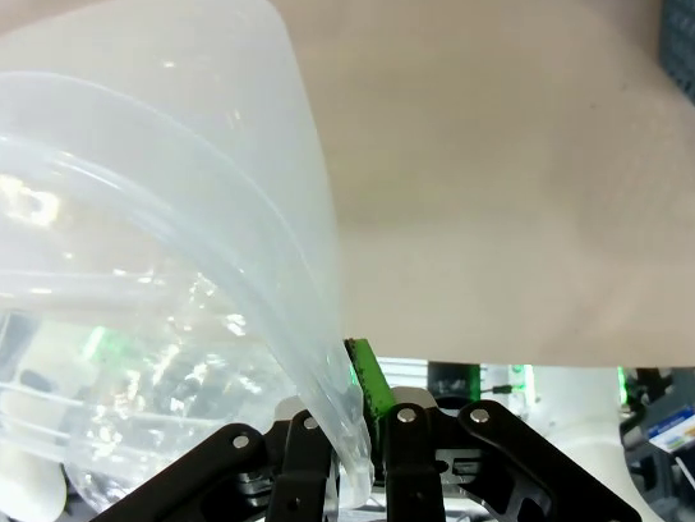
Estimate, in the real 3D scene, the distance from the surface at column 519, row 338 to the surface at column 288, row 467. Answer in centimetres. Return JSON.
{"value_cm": 35.8}
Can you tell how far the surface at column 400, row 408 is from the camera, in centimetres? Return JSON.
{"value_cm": 11.9}
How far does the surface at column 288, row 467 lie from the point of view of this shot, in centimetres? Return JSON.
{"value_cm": 9.8}
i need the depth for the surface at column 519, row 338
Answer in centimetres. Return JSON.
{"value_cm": 41.0}
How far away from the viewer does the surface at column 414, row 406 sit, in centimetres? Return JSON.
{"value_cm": 11.9}
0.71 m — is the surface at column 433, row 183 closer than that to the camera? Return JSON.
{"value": true}
